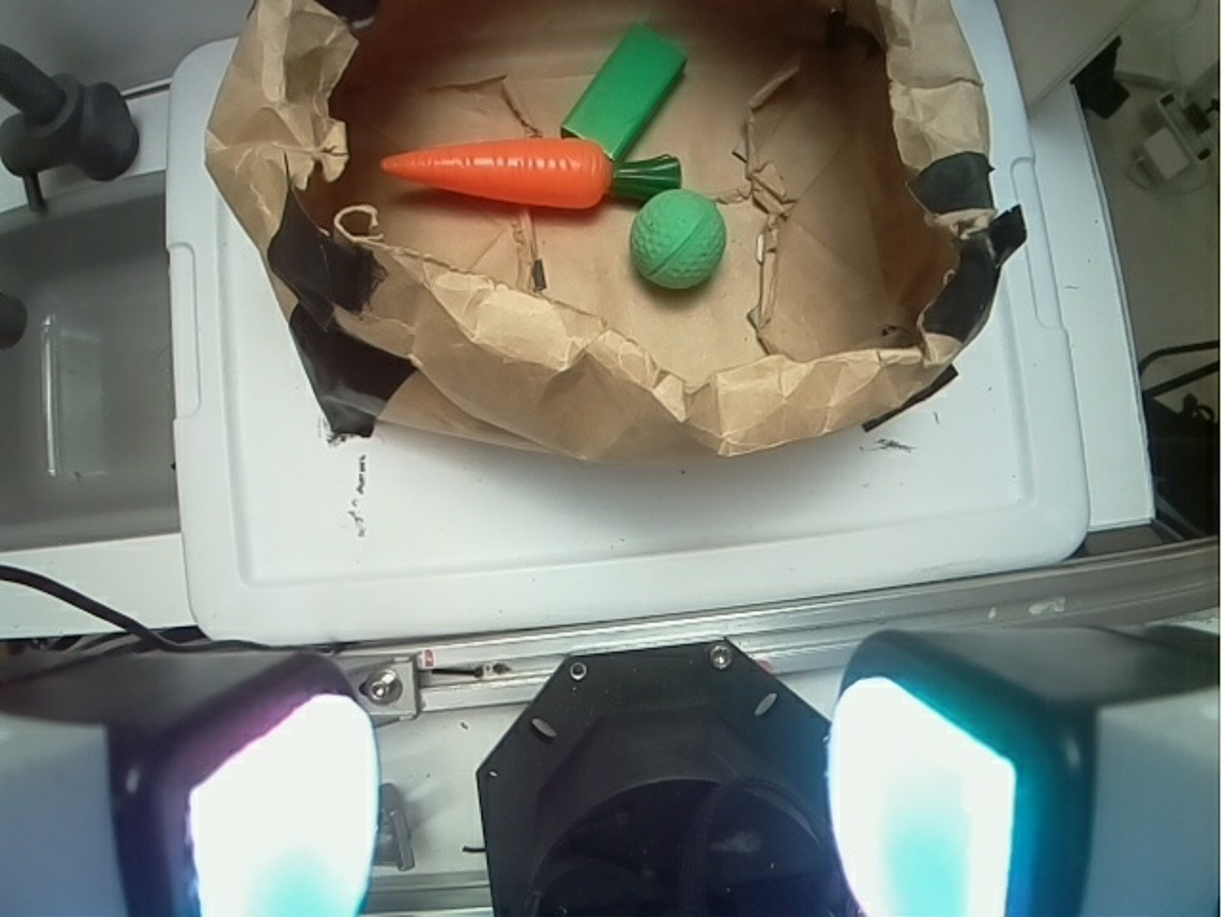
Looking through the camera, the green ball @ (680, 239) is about 10.2 in away.
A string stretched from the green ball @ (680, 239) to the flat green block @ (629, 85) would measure 3.3 in.
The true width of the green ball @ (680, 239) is 1.6 in.
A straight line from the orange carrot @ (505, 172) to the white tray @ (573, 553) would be 6.5 in long.
